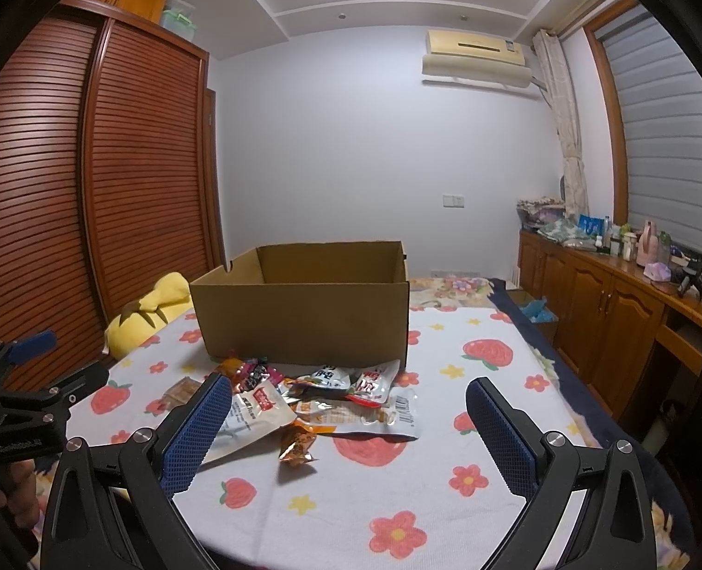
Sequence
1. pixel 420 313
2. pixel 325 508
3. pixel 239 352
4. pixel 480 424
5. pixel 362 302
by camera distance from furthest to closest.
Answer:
1. pixel 420 313
2. pixel 239 352
3. pixel 362 302
4. pixel 325 508
5. pixel 480 424

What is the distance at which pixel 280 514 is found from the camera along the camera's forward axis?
0.172 metres

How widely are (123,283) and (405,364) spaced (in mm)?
989

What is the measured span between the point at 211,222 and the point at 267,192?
38.01 inches

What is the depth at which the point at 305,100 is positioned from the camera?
191.0 centimetres

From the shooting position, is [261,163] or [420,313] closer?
[420,313]

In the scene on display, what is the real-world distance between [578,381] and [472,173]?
5.802 ft

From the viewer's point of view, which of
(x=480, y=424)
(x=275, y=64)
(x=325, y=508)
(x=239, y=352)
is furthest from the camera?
(x=275, y=64)

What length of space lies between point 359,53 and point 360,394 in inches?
96.23

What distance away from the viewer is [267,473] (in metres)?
0.213

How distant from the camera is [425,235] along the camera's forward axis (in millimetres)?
2163

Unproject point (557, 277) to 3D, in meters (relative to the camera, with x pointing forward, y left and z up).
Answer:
(1.472, -1.315, 0.061)

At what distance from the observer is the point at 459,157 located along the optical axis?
6.313ft

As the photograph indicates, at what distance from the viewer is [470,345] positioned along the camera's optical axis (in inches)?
15.72

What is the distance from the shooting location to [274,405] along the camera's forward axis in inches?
10.72

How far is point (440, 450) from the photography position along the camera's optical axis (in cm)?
23.0

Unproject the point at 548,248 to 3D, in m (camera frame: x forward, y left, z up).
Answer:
(1.568, -1.327, 0.258)

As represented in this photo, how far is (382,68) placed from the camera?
5.758 ft

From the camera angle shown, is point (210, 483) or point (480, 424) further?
point (210, 483)

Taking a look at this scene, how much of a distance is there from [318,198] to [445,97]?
1318mm

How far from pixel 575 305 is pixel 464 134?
4.822ft

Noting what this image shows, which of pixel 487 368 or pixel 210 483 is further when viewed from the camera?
pixel 487 368

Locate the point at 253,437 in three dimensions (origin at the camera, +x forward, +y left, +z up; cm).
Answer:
(23.3, 9.4, -14.5)
